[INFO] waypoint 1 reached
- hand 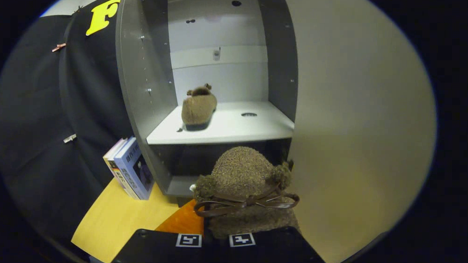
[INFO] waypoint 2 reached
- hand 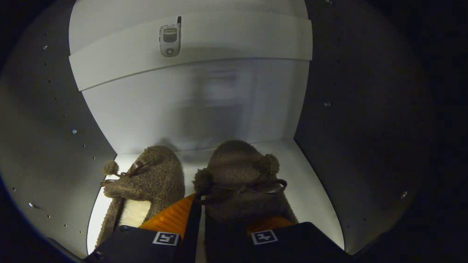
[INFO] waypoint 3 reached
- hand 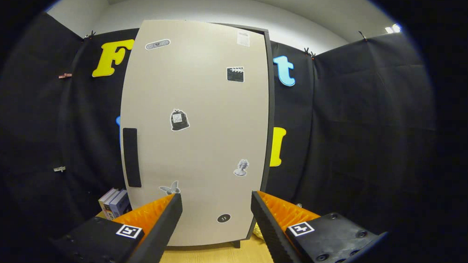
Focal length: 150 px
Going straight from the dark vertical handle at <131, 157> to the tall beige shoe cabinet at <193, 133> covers 14.9 cm.
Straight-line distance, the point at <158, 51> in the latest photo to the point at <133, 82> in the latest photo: 9.9 cm.
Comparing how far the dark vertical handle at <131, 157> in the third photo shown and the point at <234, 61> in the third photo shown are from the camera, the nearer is the dark vertical handle at <131, 157> in the third photo shown.
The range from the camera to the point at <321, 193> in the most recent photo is 92.2 cm.
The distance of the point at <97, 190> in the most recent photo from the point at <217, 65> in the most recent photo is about 105.2 cm.
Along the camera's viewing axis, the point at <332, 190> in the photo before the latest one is 15.0 cm out.
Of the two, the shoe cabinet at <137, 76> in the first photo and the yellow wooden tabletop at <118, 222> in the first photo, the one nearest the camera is the shoe cabinet.
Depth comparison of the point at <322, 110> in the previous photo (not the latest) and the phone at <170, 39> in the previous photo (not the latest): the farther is the point at <322, 110> in the previous photo (not the latest).
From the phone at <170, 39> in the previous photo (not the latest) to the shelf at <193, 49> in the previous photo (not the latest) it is 3.1 cm.
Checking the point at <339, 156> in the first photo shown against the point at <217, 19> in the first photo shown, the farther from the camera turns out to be the point at <217, 19> in the first photo shown.
